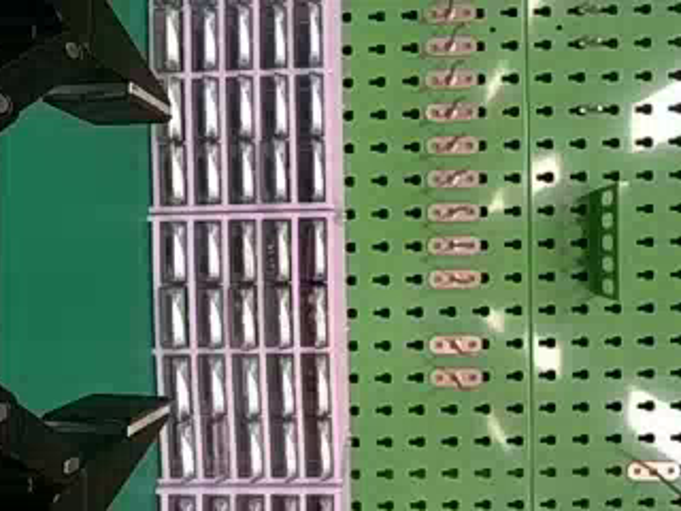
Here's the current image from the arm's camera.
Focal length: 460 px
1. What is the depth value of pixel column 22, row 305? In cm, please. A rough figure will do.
40 cm
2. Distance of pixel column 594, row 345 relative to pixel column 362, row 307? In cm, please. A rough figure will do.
35 cm
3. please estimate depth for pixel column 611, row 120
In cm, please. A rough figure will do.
65 cm
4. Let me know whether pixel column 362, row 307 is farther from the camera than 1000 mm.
No
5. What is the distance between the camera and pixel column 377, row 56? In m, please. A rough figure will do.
0.69 m
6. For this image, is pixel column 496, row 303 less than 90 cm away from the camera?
Yes
